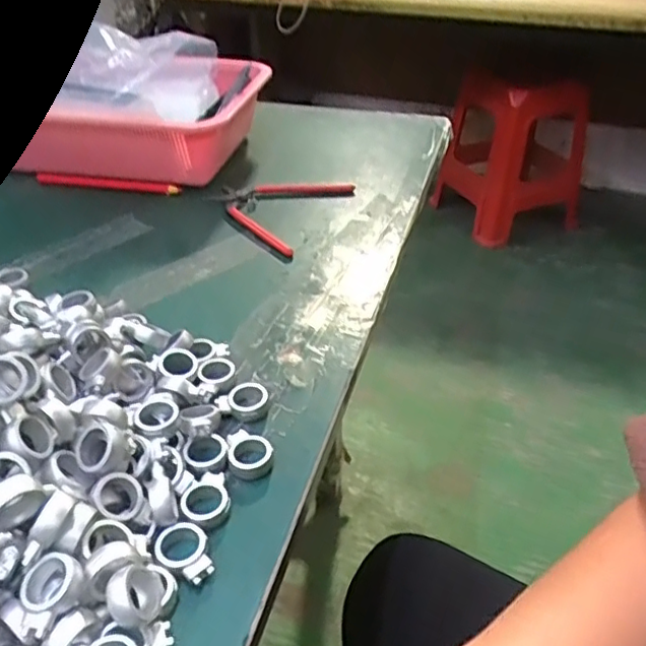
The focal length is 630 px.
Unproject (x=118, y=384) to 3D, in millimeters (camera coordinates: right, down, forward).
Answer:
(-127, 38, 389)

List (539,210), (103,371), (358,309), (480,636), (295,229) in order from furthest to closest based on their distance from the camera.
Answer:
1. (539,210)
2. (295,229)
3. (358,309)
4. (103,371)
5. (480,636)

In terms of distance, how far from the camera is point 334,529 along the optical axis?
116.2cm

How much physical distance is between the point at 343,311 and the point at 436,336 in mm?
1207

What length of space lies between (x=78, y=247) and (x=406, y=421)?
92.3 centimetres

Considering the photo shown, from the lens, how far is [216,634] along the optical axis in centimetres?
29.4

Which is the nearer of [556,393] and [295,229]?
[295,229]

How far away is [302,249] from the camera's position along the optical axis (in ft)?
1.817

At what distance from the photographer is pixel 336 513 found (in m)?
1.186

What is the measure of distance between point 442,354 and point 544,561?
0.552 metres

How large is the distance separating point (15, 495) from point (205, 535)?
0.305ft

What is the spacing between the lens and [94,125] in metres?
0.617

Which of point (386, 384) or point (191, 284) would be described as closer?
point (191, 284)

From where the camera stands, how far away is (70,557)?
281 millimetres

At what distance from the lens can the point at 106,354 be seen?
37.9cm

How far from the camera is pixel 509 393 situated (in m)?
1.445

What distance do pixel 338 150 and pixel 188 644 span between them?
57.6cm

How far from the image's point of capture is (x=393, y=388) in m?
1.398

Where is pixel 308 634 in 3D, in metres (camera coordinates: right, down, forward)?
(-0.024, 0.499, 1.004)

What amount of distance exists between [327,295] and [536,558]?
2.888 feet

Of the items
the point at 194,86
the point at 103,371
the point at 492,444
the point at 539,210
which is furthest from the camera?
the point at 539,210

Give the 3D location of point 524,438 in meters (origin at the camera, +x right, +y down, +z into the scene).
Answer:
(0.430, 0.246, 1.336)

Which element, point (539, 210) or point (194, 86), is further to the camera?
point (539, 210)
